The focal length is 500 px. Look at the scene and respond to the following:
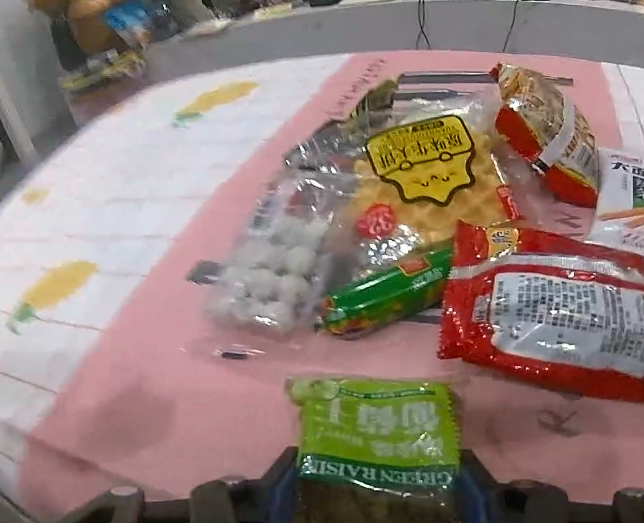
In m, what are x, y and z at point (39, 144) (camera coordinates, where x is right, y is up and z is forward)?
(-1.487, 0.663, 2.286)

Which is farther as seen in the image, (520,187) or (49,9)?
(49,9)

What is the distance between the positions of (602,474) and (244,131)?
1.336 feet

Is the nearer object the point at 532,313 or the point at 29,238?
the point at 532,313

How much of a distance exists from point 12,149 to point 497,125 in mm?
2677

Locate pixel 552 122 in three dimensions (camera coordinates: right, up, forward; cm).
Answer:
(12.3, 8.1, 24.8)

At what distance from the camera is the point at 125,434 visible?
21.0cm

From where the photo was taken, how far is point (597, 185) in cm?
25.7

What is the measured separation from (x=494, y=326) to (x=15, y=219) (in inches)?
19.55

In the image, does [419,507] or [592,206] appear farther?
[592,206]

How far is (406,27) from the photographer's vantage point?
1426 millimetres

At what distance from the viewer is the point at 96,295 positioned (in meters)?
0.30

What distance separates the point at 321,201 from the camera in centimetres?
25.7

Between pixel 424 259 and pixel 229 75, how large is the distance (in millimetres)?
522

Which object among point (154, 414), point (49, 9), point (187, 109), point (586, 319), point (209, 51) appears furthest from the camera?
point (49, 9)

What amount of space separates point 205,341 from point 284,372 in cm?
5.2

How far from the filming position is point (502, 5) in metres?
1.26

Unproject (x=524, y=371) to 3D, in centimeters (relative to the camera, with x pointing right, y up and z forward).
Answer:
(7.3, -3.9, 16.8)

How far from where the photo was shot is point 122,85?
1.85m

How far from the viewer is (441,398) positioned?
0.439 feet

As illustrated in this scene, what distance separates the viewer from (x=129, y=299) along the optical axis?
29.2 centimetres

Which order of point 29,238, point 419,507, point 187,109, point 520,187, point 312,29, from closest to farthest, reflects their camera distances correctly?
1. point 419,507
2. point 520,187
3. point 29,238
4. point 187,109
5. point 312,29

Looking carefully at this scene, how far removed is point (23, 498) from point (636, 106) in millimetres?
516
